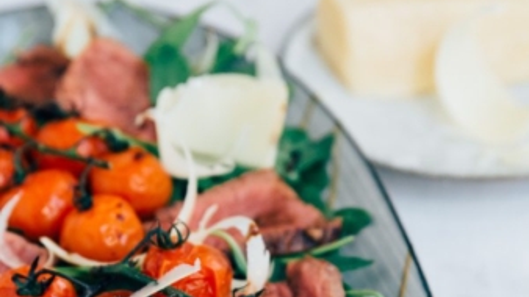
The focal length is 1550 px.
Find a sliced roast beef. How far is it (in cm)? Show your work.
Location: (265, 211)
Edges: (163, 208), (340, 230)
Span in pixels = sqrt((340 - 163)**2 + (230 - 208)**2) = 178 px
Actual span ~ 7.1 cm
Depth = focal length * actual span / span in pixels = 1550 * 7.1 / 178 = 61.8 cm
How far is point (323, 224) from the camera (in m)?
0.61
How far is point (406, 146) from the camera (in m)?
0.71
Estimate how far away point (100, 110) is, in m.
0.68
